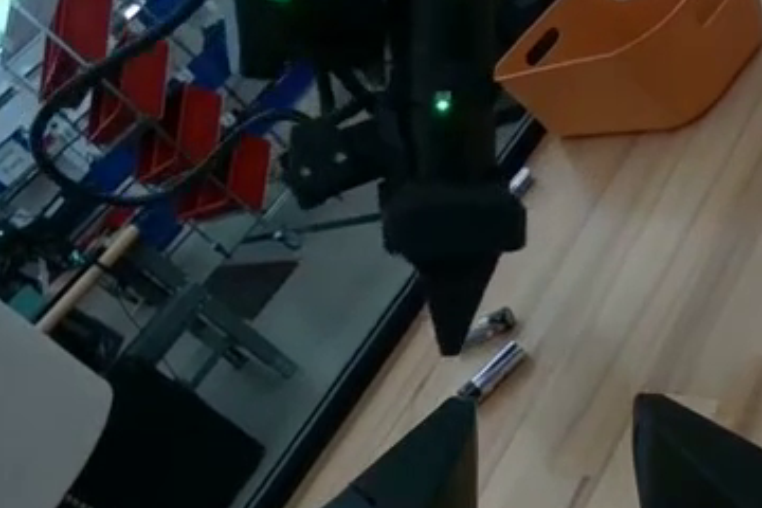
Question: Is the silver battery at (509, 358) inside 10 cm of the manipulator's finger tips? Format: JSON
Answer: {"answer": false}

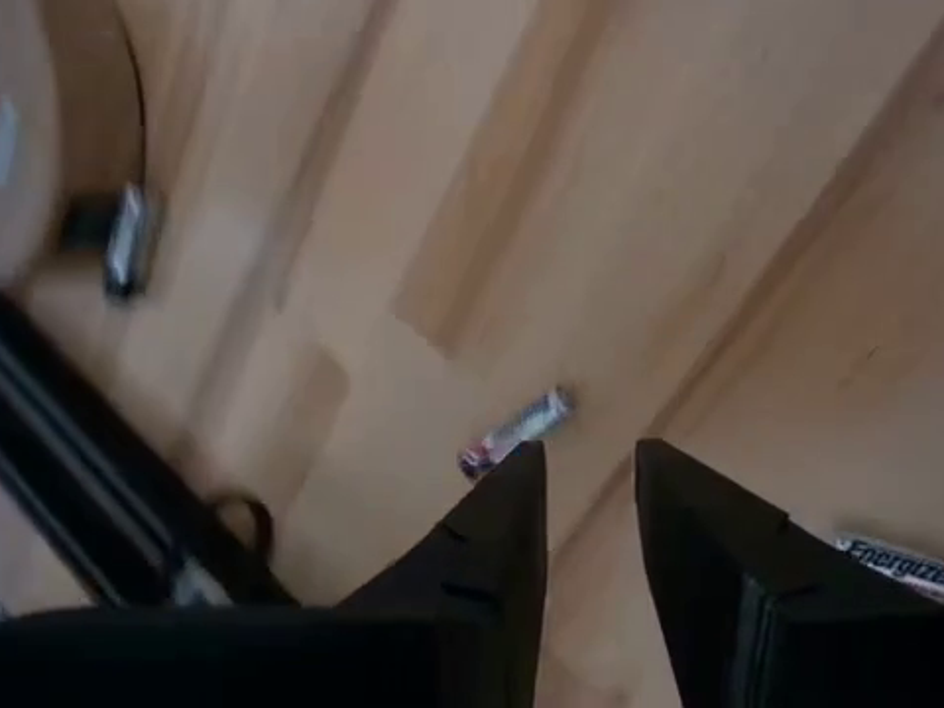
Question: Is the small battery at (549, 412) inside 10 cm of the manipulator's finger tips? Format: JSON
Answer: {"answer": true}

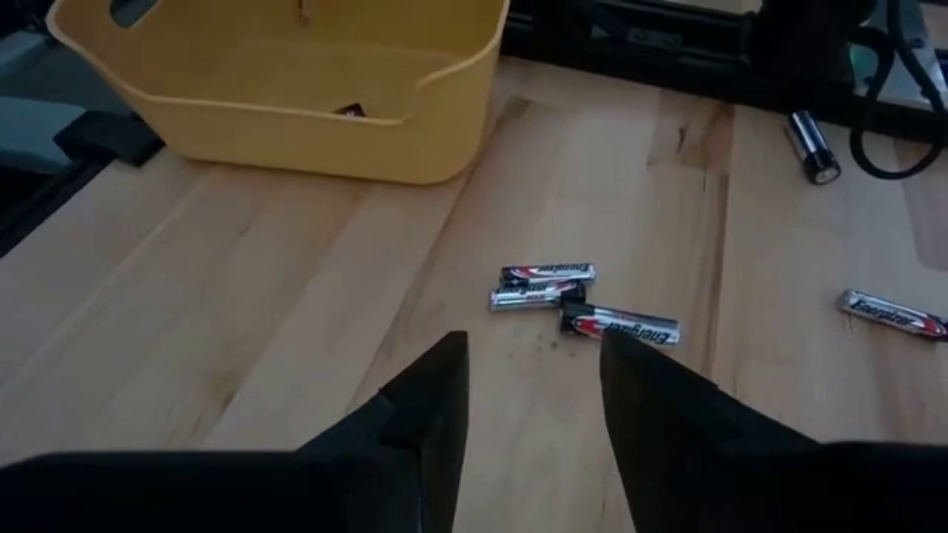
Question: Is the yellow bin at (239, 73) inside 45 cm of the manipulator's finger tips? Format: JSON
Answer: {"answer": true}

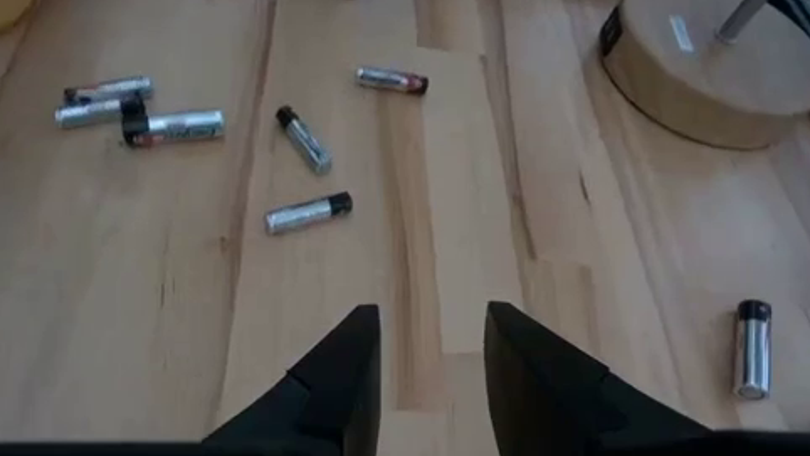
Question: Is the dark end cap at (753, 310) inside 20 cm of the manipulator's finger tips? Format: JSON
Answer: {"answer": false}

